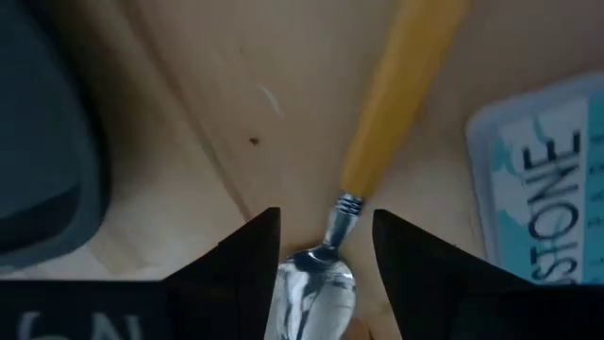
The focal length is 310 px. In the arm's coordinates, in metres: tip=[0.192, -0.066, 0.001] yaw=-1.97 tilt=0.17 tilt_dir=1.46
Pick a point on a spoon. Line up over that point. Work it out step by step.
Spoon: pixel (317, 282)
Spot straight below the gripper: (336, 204)
Error right in the picture ≈ -0.008 m
Error up in the picture ≈ -0.041 m
Picture right, in the arm's axes = (cos(yaw), sin(yaw)) = (cos(-1.97), sin(-1.97)) = (-0.389, -0.921)
Picture up, in the arm's axes = (-sin(yaw), cos(yaw)) = (0.921, -0.389)
Move = error right × picture right + error up × picture up = -0.008 × (-0.389, -0.921) + (-0.041) × (0.921, -0.389) = (-0.035, 0.023) m
New position = tip + move = (0.192, -0.066) + (-0.035, 0.023) = (0.157, -0.043) m
Length of the move = √((-0.035)² + 0.023²) = 0.042 m
Already lined up (within 0.02 m)? 0.042 ≥ 0.02, so no
